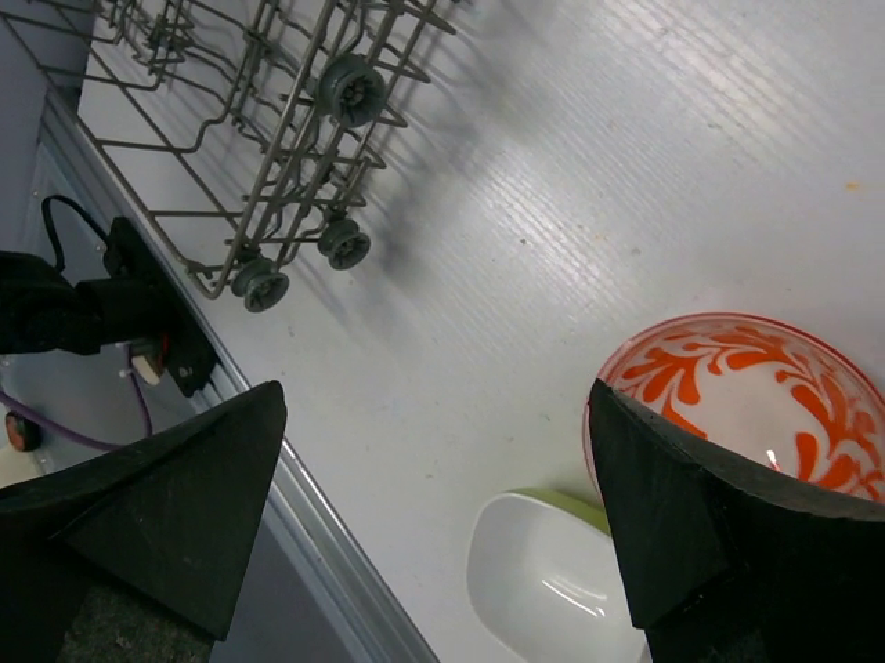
<question>What would you say the width of the small wheel @ 351,90 is?</question>
<answer>3.2 cm</answer>
<question>From the camera, how far is the small wheel @ 351,90?</question>
<answer>25.0 cm</answer>
<question>How far does the red-orange patterned bowl @ 751,383 lie from the point of view of this shot?</question>
<answer>24.1 cm</answer>
